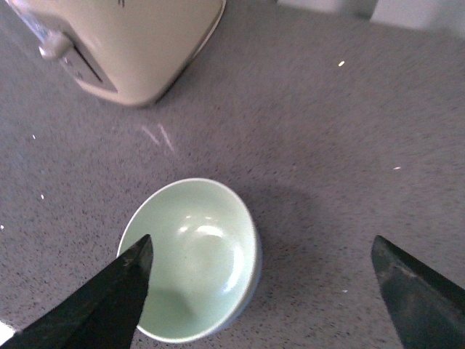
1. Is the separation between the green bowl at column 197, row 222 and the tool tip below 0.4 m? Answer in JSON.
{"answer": true}
